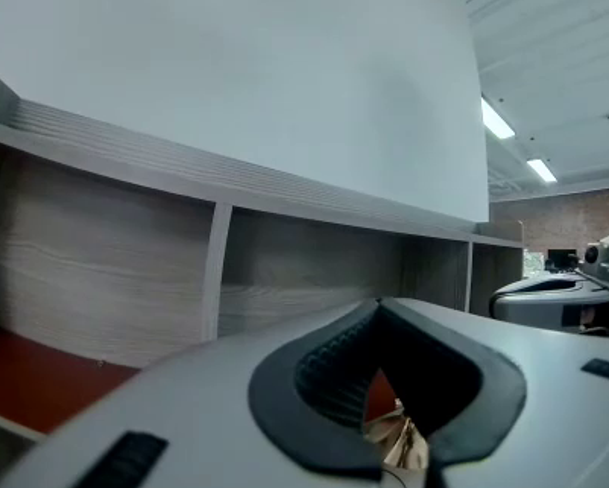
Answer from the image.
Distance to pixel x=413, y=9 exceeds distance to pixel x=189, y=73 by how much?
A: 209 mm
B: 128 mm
B
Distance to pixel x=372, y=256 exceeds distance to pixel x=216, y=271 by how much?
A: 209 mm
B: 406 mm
A
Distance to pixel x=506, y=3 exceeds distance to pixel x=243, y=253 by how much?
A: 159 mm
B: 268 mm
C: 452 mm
B
